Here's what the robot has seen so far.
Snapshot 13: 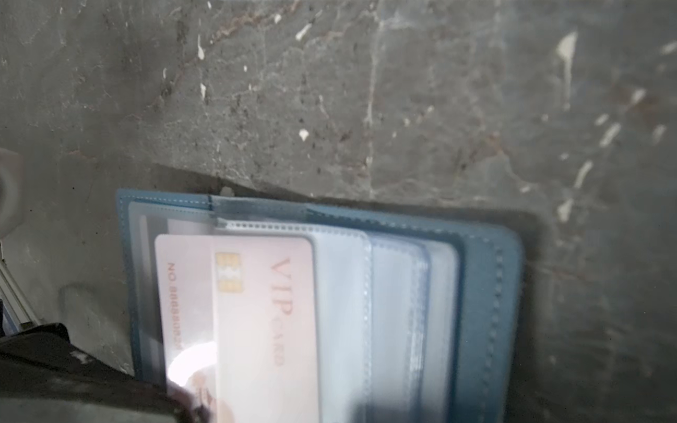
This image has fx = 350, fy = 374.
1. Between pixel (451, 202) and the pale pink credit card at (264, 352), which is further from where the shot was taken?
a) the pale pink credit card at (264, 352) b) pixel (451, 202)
a
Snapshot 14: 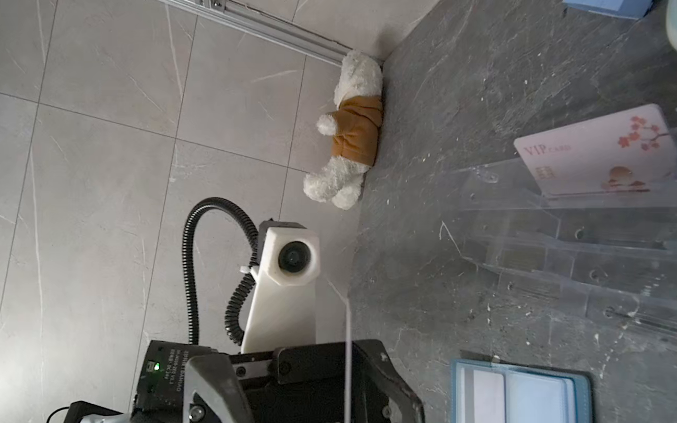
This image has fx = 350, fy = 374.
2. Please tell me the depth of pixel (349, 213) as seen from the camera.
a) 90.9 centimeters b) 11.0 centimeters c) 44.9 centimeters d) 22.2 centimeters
a
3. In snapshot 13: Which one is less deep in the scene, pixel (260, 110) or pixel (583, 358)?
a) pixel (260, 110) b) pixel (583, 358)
b
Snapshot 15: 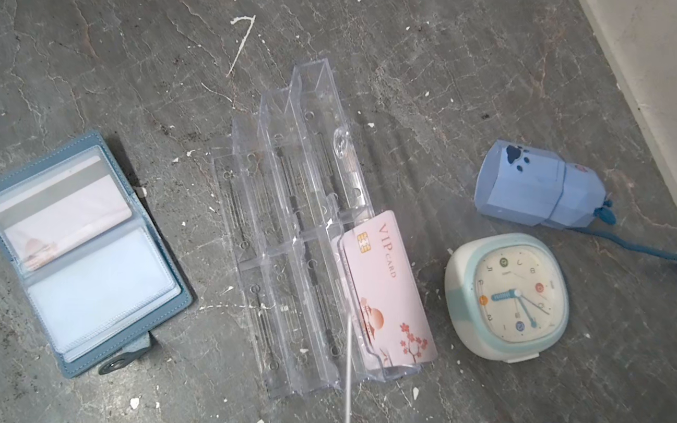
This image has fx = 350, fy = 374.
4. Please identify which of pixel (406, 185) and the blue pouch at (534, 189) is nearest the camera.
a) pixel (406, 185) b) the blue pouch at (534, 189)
b
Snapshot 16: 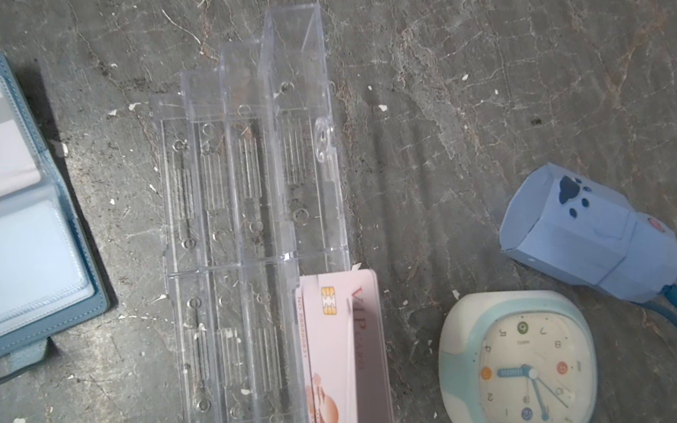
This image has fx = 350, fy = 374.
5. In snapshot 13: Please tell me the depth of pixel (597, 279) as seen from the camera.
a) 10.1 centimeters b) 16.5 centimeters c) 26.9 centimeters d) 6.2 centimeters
d
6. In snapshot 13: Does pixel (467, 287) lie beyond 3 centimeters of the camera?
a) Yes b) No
a
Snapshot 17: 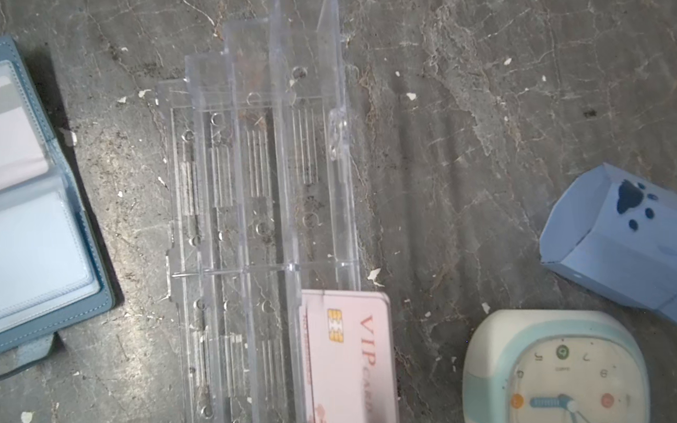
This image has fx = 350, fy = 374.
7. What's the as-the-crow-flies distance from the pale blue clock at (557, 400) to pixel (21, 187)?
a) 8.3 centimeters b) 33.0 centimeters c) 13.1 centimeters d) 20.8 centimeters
b
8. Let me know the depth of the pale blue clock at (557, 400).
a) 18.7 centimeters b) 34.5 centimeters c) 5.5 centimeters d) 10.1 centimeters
a
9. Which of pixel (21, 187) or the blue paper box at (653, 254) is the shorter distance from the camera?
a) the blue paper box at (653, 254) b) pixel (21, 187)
a
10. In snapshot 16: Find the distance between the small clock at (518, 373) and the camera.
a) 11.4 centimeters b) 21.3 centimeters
b
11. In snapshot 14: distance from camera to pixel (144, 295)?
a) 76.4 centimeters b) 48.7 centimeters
a
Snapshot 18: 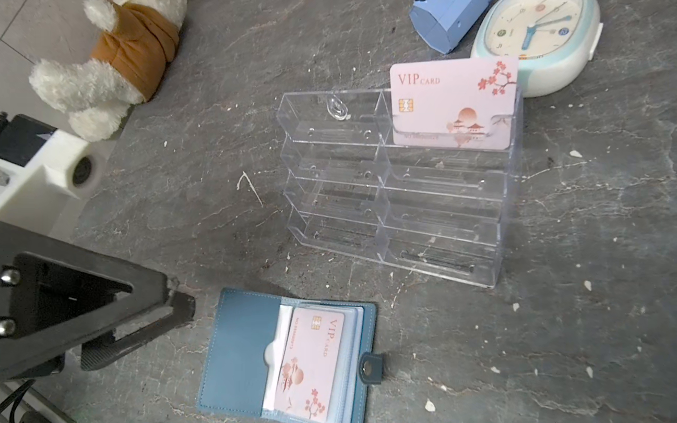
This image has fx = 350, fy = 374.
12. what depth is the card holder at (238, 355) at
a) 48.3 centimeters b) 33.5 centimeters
b
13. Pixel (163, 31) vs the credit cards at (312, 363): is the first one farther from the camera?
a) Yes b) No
a
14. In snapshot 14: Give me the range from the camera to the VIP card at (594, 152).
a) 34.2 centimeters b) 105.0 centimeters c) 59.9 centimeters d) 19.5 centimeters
d
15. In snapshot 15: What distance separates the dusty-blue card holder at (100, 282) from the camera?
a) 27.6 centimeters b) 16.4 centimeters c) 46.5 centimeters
a
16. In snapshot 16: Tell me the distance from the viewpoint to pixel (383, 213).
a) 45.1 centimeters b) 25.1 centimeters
b
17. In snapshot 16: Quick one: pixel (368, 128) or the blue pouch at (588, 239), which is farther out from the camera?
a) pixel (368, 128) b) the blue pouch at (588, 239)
a
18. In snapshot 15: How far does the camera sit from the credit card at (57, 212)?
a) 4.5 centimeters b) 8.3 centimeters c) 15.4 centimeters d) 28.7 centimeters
d
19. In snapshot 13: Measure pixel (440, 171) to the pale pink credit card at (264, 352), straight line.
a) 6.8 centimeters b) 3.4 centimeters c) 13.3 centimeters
a
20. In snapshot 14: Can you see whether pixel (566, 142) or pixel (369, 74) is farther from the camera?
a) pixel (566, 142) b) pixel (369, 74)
b
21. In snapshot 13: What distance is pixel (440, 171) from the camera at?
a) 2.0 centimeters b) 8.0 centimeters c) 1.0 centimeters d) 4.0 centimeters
b
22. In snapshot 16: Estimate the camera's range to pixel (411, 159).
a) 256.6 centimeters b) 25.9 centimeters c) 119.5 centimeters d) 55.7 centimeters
b
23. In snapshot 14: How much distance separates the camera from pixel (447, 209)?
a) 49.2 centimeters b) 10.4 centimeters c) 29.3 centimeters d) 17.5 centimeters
a
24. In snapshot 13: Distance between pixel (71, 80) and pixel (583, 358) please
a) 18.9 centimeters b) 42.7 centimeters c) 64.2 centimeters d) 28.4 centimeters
d
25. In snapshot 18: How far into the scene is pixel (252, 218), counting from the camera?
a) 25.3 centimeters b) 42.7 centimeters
b
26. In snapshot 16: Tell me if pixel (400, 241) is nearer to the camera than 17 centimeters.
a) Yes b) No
b
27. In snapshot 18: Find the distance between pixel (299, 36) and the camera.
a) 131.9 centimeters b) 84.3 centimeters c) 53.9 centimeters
c
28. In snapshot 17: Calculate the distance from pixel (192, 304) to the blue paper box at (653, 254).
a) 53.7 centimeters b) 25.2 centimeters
b
